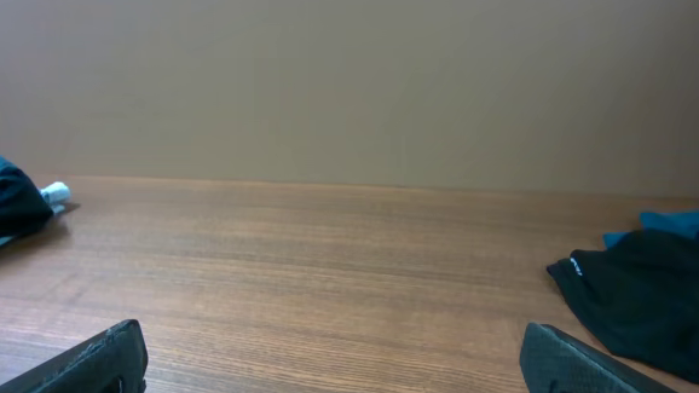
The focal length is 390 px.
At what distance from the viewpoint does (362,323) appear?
35.8cm

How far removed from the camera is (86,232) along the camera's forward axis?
532 millimetres

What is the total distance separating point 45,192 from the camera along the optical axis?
0.577 m

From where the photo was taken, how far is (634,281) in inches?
14.36

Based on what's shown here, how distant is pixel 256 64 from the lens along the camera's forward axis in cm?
58.5

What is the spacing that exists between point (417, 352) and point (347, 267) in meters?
0.134

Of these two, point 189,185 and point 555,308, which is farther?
point 189,185

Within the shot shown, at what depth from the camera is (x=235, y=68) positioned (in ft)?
1.947

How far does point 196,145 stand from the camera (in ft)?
2.193

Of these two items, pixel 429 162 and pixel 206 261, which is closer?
pixel 206 261

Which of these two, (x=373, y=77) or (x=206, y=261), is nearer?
(x=206, y=261)

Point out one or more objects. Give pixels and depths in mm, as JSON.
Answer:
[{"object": "black garment", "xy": [659, 296], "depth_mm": 346}, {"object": "plain beige wall", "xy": [346, 79], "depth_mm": 570}]

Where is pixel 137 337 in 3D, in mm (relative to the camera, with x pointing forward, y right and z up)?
(90, -49, -33)

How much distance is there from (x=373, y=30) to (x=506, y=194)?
0.306 meters

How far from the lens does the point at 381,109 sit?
58.2 cm

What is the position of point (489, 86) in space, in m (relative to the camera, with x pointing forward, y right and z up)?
(0.540, 0.191, 0.151)

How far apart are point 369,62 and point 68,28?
488 millimetres

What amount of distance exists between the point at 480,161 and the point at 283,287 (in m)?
0.352
